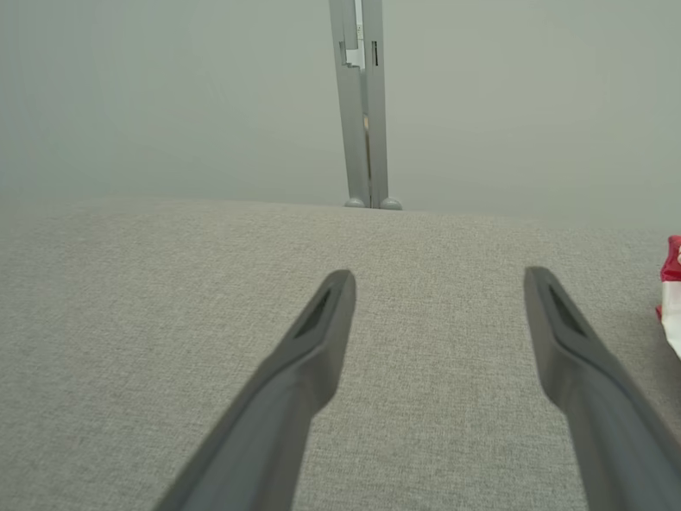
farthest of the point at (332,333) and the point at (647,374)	point at (647,374)
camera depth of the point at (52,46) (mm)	787
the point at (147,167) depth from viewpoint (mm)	870
